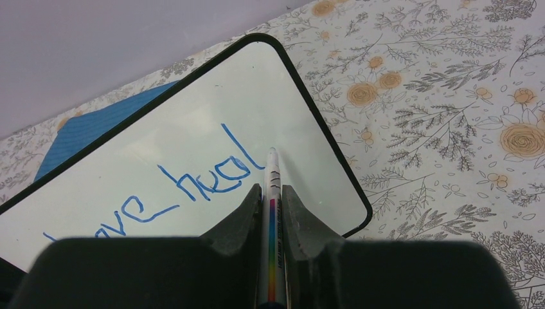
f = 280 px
- depth to the spot at column 294, row 95: 8.3 inches
- deeper of the spot at column 252, row 290 and the spot at column 520, row 279: The spot at column 520, row 279
- the spot at column 409, row 230 depth estimate: 11.3 inches
- the spot at column 295, row 49 camera depth: 18.1 inches
- nearer of the spot at column 351, row 159 and the spot at column 218, row 71: The spot at column 218, row 71
